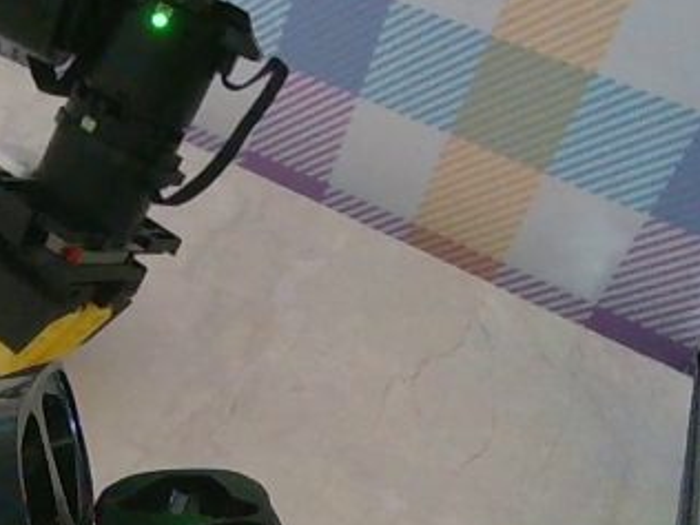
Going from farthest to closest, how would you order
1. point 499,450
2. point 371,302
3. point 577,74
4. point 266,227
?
point 577,74
point 266,227
point 371,302
point 499,450

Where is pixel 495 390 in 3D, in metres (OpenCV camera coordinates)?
(0.094, 0.086, 0.598)

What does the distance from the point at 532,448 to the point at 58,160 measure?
0.337 metres

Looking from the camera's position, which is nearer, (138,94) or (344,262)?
(138,94)

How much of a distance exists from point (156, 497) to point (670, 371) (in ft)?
2.190

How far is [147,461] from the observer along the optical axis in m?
0.424

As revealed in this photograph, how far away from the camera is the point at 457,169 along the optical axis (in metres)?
0.807

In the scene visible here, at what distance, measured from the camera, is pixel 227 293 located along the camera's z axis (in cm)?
59.1

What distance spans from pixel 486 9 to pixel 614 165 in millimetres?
164

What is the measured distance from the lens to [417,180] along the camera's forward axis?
0.821 meters

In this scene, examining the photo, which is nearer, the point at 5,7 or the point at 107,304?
the point at 5,7

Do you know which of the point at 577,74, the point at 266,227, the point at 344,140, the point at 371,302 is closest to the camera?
the point at 371,302

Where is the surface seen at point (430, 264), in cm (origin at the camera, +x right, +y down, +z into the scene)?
(6.3, 0.3, 73.5)

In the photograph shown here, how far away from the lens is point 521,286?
0.820 m

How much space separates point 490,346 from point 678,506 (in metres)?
0.160

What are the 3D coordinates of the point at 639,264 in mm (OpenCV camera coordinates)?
(237, 4, 781)

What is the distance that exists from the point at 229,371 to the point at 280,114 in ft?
1.277

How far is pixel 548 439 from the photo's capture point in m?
0.567

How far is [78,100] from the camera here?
1.259 feet

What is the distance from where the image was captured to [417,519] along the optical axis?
45.8 cm

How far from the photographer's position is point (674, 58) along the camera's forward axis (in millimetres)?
726

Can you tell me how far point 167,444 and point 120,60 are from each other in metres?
0.194

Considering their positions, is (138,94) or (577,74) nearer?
(138,94)
